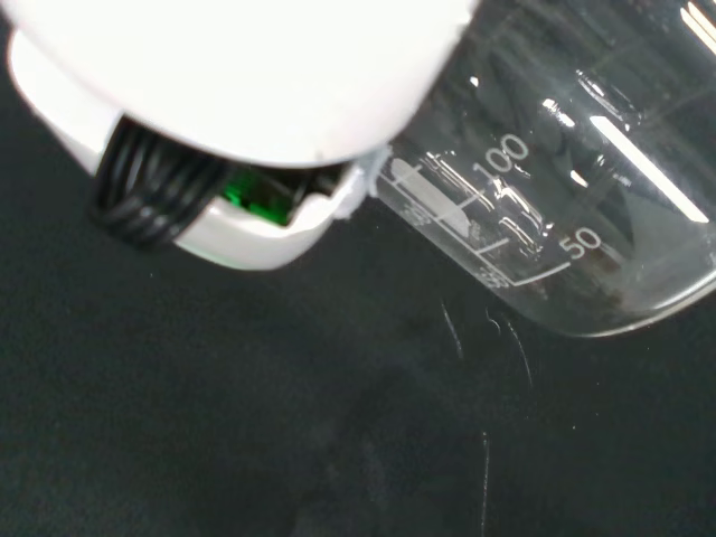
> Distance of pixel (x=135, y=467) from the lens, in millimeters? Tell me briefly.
The estimated depth of pixel (x=135, y=467) from the camera is 246mm.
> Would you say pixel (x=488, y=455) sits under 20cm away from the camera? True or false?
False.
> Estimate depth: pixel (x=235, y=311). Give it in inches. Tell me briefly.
In camera coordinates, pixel (x=235, y=311) has a depth of 10.3in.
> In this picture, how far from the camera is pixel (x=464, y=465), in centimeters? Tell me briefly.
In camera coordinates, pixel (x=464, y=465) has a depth of 30.2cm.
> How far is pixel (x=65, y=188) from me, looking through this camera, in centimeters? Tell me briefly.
Pixel (x=65, y=188) is at a depth of 23.7cm.
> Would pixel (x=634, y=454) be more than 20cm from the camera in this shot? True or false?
True.
